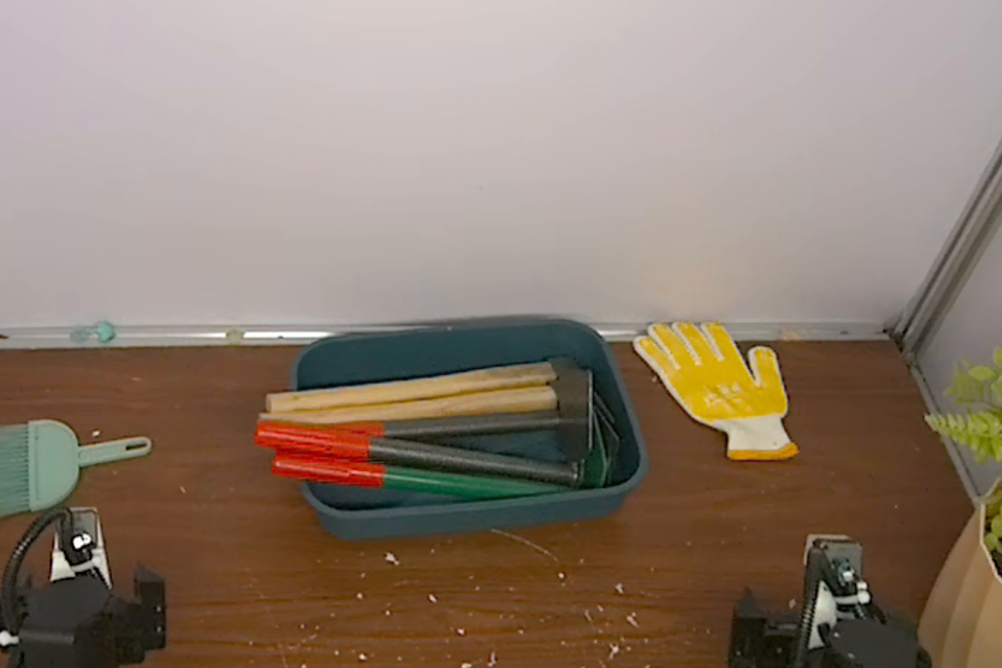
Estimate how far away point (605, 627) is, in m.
0.99
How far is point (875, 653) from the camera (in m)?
0.71
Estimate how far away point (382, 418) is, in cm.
107.4
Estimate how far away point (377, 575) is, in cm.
102.6
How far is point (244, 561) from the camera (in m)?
1.03
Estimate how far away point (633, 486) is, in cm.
100.9
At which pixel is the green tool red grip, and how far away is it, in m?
(309, 471), 0.995 m
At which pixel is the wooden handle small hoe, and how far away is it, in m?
(571, 392), 1.135 m
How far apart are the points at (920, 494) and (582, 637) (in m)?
0.41
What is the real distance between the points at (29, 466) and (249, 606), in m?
0.31
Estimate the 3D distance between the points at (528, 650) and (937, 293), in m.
0.66
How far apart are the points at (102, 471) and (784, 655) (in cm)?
70.1
